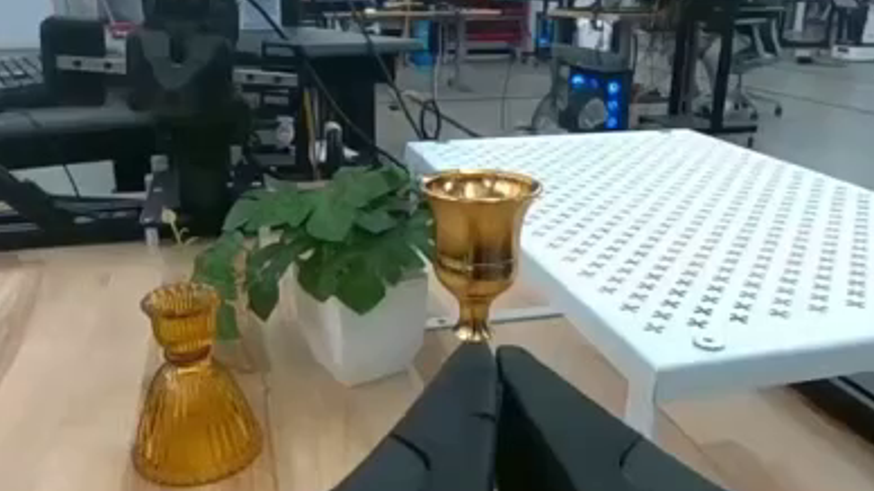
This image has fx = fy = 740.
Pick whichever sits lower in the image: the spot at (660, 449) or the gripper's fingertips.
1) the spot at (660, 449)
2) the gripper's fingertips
1
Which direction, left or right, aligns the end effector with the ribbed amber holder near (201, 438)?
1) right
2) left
2
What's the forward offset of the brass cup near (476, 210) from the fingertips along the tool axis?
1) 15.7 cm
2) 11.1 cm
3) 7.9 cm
3
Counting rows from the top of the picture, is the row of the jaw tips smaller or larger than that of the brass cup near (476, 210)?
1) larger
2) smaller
1
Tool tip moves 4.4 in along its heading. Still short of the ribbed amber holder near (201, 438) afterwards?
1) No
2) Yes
2
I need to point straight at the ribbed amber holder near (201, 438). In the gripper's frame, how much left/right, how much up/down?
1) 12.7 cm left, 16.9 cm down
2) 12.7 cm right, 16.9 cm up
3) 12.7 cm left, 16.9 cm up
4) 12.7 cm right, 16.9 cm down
1
